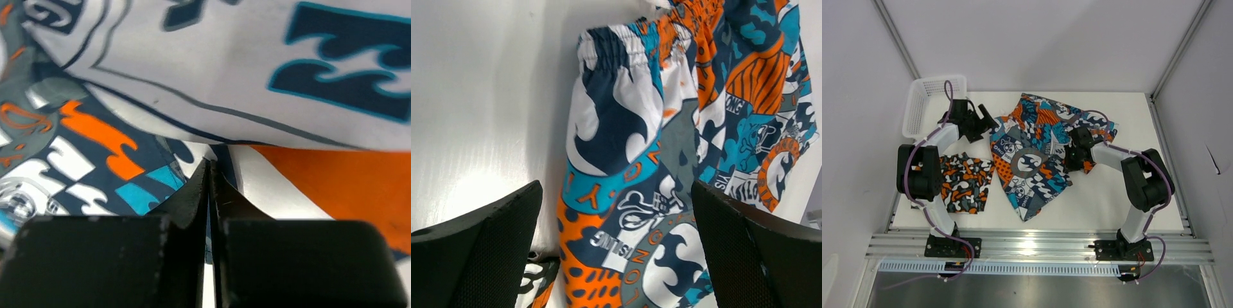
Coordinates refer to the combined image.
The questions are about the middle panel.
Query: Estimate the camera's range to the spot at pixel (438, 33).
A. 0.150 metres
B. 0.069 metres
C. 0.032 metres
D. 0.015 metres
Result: A. 0.150 metres
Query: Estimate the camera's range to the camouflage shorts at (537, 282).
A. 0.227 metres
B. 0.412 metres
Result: A. 0.227 metres
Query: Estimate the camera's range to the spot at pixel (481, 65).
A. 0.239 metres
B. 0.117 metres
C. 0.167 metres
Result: C. 0.167 metres
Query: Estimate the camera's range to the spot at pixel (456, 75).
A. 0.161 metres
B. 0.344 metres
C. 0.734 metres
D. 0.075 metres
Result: A. 0.161 metres
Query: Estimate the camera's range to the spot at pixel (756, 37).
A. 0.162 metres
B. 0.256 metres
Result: B. 0.256 metres
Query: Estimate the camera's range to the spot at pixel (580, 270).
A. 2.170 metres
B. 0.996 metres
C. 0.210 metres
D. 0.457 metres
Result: C. 0.210 metres
